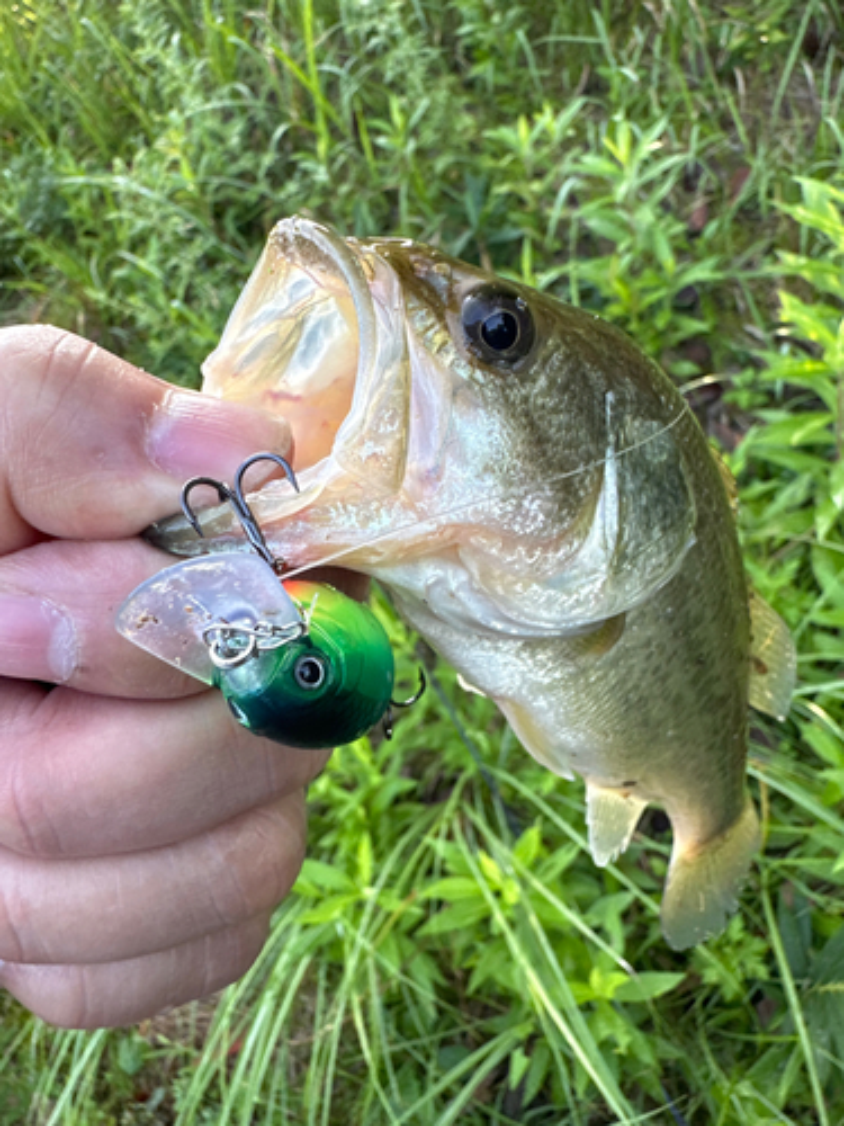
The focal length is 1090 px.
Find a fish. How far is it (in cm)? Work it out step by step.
Location: (518, 528)
Opposite edges: (275, 230), (755, 852)
Span in the image = √((755 - 275)² + (852 - 230)²) = 786 px
Actual span ≈ 12.9 cm
Distance from the camera = focal length · actual span / span in the image = 1090 · 12.9 / 786 = 17.9 cm
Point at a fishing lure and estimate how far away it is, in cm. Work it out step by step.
Location: (268, 636)
Opposite edges: (174, 566), (390, 728)
Span in the image = √((390 - 174)² + (728 - 566)²) = 270 px
Actual span ≈ 3.4 cm
Distance from the camera = focal length · actual span / span in the image = 1090 · 3.4 / 270 = 13.7 cm
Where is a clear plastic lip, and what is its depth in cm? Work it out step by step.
Location: (203, 606)
Opposite edges: (120, 631), (282, 586)
Span in the image = √((282 - 120)² + (631 - 586)²) = 168 px
Actual span ≈ 2.1 cm
Distance from the camera = focal length · actual span / span in the image = 1090 · 2.1 / 168 = 13.6 cm
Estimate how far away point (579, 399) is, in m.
0.179
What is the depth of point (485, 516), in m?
0.171
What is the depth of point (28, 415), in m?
0.157
